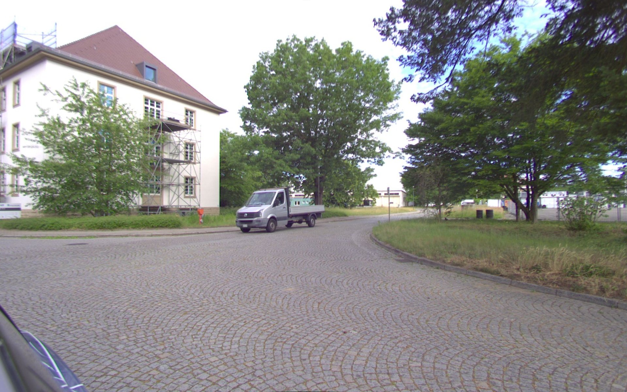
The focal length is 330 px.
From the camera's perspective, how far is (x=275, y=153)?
28.7 meters

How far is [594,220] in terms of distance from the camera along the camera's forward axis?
1389 centimetres

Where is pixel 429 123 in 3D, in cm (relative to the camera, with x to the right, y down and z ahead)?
(853, -484, 2290)

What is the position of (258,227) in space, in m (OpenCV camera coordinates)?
(-2.55, 1.62, 16.59)

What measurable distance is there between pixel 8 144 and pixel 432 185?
33.3m

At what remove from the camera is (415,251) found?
33.0 ft

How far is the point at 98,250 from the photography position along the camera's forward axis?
10.9 meters

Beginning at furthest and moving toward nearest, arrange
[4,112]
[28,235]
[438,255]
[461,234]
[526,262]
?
[4,112]
[28,235]
[461,234]
[438,255]
[526,262]

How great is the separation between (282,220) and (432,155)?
40.3 ft

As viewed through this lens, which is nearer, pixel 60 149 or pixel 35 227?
pixel 35 227

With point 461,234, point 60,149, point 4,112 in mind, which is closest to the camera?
point 461,234

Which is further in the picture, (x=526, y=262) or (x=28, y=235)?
(x=28, y=235)

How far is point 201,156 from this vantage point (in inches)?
1401

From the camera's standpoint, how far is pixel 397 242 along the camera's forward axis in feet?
39.9

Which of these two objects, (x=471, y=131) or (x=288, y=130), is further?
(x=288, y=130)

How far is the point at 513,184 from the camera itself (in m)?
18.5

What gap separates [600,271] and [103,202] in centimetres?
2542

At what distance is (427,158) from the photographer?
72.8ft

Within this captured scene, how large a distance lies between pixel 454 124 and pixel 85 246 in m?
20.0

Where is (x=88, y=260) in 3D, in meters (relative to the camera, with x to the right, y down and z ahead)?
(-5.98, 1.73, 8.86)

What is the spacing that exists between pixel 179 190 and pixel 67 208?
1228 cm

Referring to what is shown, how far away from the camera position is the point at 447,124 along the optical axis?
2043 centimetres

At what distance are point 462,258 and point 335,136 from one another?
80.9 feet
